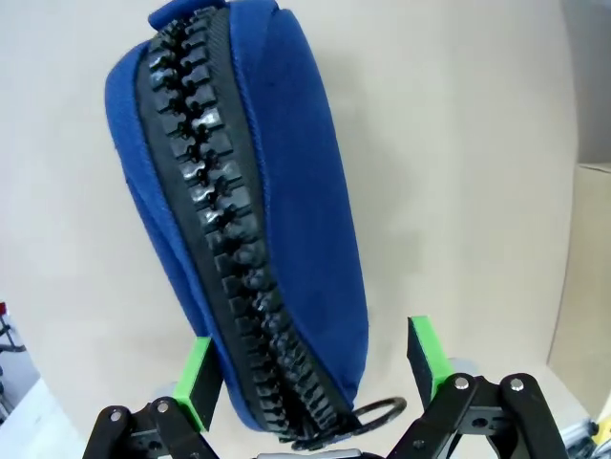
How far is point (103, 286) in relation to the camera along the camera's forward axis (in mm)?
220

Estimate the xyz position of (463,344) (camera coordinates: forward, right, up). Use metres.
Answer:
(0.238, 0.121, -0.084)

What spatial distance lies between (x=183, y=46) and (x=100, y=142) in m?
0.135

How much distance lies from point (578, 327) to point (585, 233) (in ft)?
0.260

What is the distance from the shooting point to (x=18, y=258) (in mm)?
213

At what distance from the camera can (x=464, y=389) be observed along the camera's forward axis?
0.285 ft

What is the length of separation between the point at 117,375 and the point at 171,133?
24.1 centimetres

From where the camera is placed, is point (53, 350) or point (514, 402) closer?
point (514, 402)

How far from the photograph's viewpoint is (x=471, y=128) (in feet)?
0.625

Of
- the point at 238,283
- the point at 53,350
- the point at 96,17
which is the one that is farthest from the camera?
the point at 53,350

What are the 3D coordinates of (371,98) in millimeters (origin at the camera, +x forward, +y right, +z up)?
(186, 38, 78)

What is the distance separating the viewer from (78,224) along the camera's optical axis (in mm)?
206

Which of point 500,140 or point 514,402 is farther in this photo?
point 500,140

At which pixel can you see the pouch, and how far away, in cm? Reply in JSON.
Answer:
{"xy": [259, 240], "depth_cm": 10.5}

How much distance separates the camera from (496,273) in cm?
22.0

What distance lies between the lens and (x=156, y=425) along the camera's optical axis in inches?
3.31

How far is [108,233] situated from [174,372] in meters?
0.117

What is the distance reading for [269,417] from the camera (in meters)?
0.125
